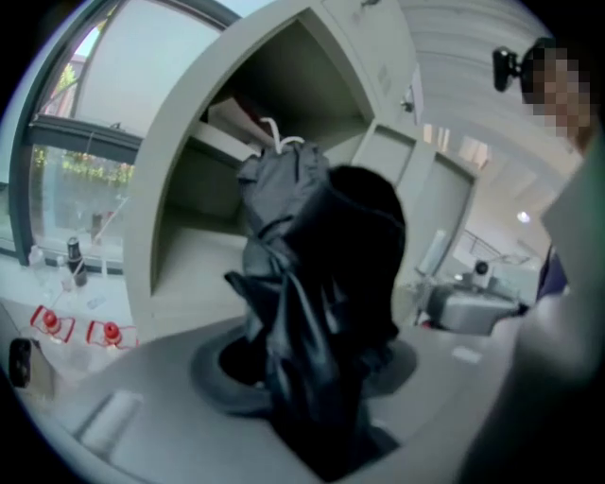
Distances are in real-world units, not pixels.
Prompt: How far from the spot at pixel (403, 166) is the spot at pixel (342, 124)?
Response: 7.5 inches

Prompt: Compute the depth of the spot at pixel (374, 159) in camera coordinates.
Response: 9.8 inches

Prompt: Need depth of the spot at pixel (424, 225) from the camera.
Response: 8.6 inches

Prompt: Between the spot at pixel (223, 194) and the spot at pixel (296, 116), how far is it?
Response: 14.8 inches

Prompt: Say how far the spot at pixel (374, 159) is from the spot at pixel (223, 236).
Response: 16.8 inches

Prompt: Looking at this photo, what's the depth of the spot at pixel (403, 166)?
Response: 8.9 inches

